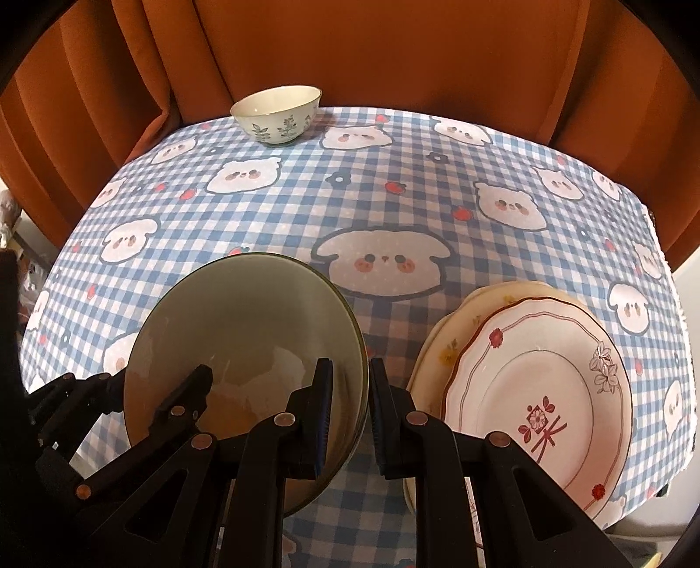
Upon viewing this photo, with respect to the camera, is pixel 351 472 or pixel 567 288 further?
pixel 567 288

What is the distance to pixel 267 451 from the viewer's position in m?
0.061

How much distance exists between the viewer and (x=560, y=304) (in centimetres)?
15.1

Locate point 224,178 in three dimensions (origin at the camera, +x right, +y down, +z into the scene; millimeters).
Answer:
(-161, -158, 301)

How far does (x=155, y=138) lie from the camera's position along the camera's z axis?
0.375 meters

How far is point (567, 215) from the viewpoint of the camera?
0.892 ft

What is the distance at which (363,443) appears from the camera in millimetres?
164

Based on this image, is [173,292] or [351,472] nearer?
[173,292]

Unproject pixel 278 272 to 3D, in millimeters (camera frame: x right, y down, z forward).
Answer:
(-34, -13, 128)

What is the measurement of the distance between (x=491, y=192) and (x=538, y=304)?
0.195 meters

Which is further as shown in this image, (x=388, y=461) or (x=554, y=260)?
(x=554, y=260)

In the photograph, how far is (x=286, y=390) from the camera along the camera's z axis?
14.9 cm

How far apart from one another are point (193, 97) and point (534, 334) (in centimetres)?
63.0

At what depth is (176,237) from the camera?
0.256 meters

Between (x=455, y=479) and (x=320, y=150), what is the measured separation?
371 millimetres

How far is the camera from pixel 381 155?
0.313 m

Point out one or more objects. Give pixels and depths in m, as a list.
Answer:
- blue checked cloth (271, 204): 0.271 m
- small bowl (275, 114): 0.255 m

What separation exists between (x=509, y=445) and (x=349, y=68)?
495 mm
